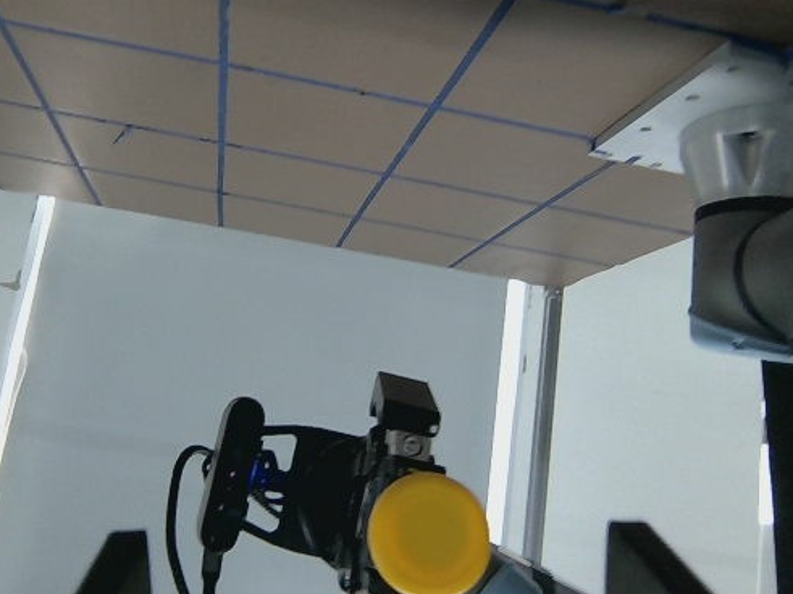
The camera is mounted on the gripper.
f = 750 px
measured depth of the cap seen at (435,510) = 244 millimeters
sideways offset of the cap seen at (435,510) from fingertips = right by 26 millimeters
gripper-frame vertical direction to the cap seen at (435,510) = down
